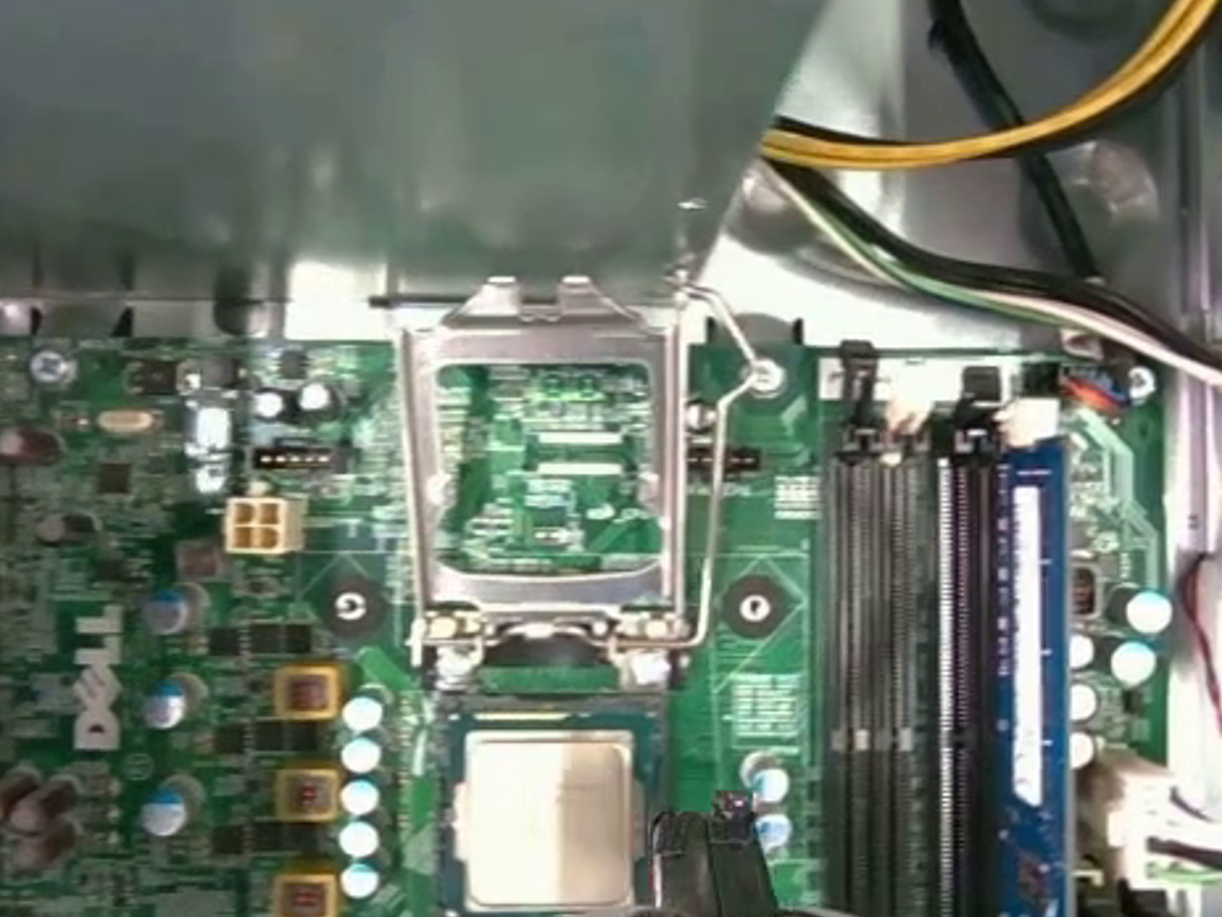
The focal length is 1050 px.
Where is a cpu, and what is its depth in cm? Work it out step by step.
Pixel: (546, 823)
Edge pixels: (456, 820), (636, 820)
Apparent span = 636 − 456 = 180 px
Real span ≈ 3.3 cm
Distance = focal length × real span ÷ apparent span = 1050 × 3.3 ÷ 180 = 19.2 cm
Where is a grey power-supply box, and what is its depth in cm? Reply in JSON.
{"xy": [280, 35], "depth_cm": 8.3}
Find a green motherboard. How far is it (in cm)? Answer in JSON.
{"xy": [96, 562], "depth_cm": 19.3}
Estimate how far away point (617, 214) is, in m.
0.138
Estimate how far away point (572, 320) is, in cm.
17.3
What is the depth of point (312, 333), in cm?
19.9
